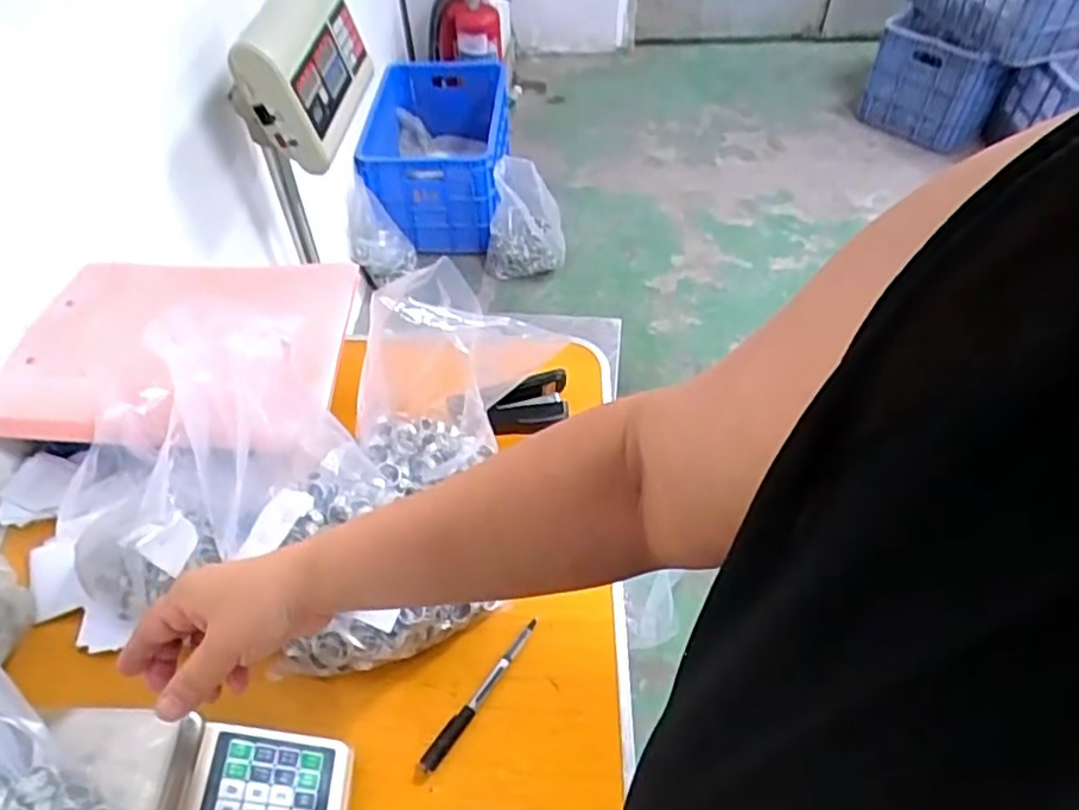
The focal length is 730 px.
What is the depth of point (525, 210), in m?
1.774
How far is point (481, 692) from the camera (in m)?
0.596
